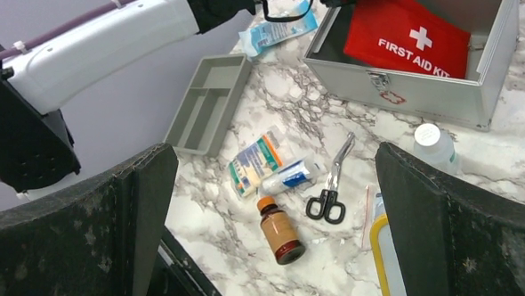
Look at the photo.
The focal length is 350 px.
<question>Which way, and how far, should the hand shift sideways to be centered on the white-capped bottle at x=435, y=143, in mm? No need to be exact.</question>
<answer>174 millimetres right</answer>
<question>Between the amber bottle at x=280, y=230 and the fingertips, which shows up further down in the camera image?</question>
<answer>the amber bottle at x=280, y=230</answer>
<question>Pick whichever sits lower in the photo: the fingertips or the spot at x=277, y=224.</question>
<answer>the spot at x=277, y=224</answer>
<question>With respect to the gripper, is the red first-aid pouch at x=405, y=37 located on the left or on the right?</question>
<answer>right</answer>
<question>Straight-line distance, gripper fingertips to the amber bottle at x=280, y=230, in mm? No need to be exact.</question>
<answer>385 millimetres</answer>
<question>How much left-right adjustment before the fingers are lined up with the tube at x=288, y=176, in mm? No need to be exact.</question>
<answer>9 millimetres right</answer>
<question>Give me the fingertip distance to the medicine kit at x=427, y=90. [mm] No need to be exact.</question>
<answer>345 millimetres</answer>
